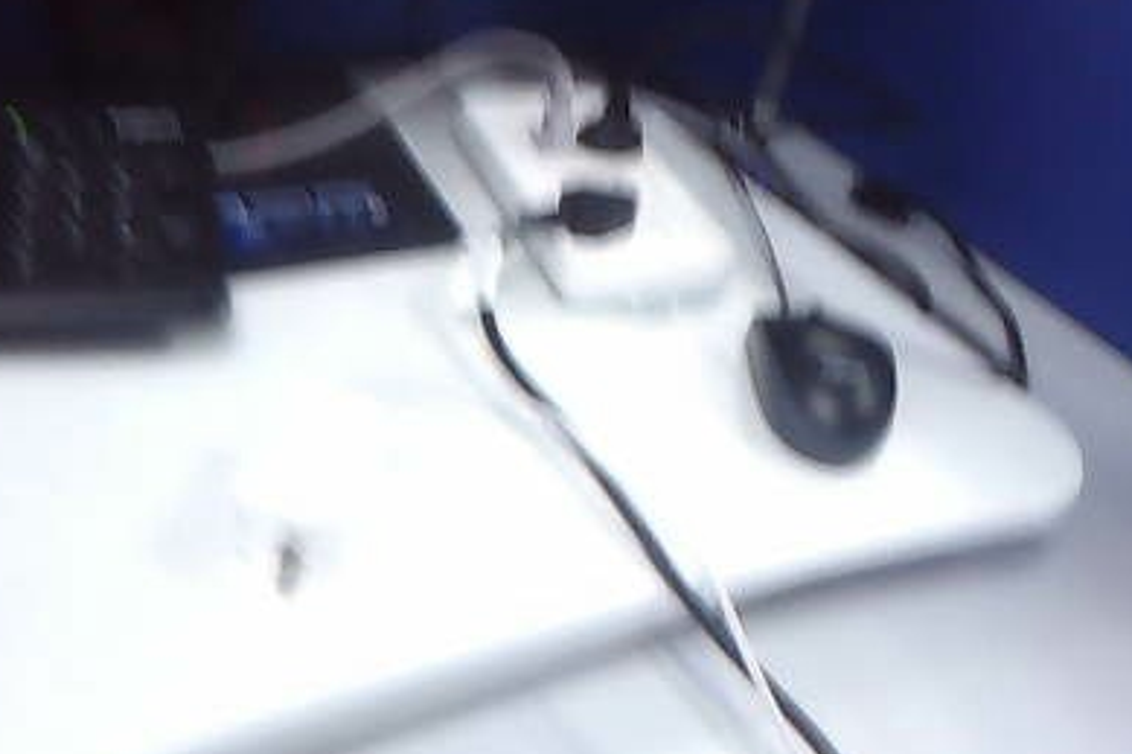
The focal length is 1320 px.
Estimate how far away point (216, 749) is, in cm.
40.8
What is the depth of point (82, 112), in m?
0.604
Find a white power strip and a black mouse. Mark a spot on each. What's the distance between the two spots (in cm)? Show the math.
White power strip: pixel (673, 257), depth ≈ 63.5 cm
Black mouse: pixel (822, 374), depth ≈ 56.9 cm
Offset across the image ≈ 8.2 cm
Depth offset = 63.5 − 56.9 = 6.6 cm
Total distance = √(offset across the image² + depth offset²) = √(8.2² + 6.6²) = 10.5 cm
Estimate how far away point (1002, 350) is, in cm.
79.6
